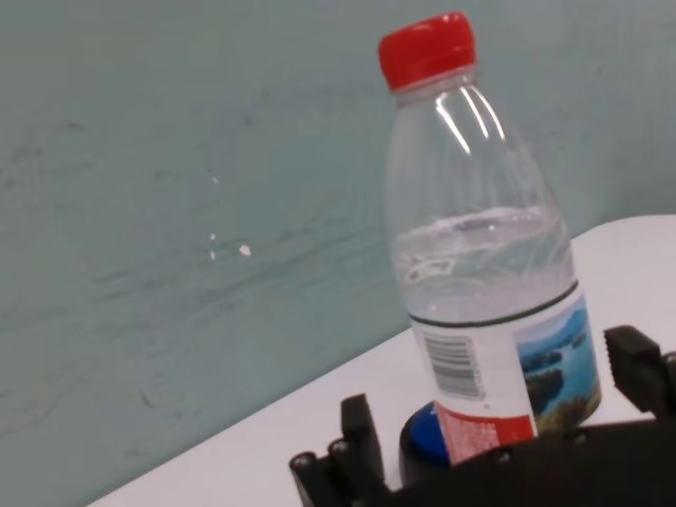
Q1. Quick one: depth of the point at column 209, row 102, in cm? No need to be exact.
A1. Around 47 cm.

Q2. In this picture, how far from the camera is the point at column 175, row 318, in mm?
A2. That's 461 mm.

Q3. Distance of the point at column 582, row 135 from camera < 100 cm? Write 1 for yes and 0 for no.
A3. 1

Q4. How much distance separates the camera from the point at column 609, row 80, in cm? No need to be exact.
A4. I'd estimate 74 cm.

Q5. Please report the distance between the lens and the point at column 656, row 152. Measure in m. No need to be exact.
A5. About 0.81 m.

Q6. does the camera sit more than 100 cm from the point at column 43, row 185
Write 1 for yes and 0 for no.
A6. 0

